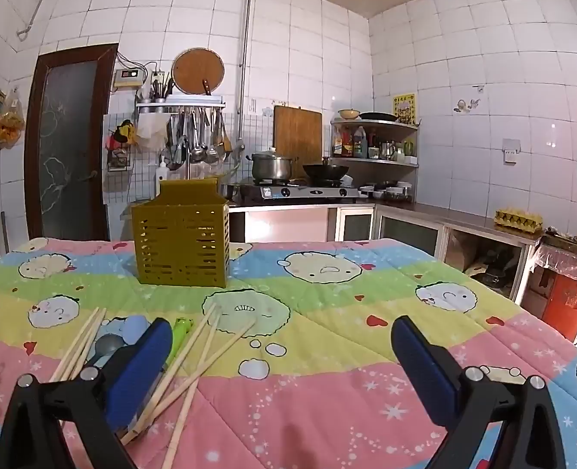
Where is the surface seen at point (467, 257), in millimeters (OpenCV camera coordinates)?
(1057, 130, 1308)

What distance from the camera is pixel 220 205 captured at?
1.248ft

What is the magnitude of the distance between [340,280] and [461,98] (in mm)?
1977

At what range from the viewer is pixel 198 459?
0.401 feet

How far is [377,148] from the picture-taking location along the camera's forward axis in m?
2.06

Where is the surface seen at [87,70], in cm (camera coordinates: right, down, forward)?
(-133.4, -112.0, 113.1)

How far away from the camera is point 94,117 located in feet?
4.13

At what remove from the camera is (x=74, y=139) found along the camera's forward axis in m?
1.23

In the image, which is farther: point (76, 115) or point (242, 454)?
point (76, 115)

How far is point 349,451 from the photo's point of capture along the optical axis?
13.4 centimetres

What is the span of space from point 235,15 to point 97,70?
3.597 feet

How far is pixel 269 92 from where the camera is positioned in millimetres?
1802

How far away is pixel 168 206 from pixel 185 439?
31.9 centimetres

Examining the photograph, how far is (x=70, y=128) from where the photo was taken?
1193mm

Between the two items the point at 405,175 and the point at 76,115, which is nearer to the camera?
the point at 76,115

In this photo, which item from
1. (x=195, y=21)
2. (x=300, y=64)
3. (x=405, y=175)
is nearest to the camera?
(x=195, y=21)

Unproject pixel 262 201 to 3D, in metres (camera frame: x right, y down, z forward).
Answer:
(-0.138, -0.174, 1.412)

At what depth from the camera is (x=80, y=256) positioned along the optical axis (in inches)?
18.06

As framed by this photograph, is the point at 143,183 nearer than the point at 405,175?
Yes

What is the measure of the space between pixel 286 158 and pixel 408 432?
1520 millimetres

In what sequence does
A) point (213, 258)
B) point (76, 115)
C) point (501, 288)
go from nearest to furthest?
point (213, 258) → point (501, 288) → point (76, 115)

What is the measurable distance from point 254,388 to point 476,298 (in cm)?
33.0

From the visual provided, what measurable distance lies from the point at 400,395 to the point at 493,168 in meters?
1.90
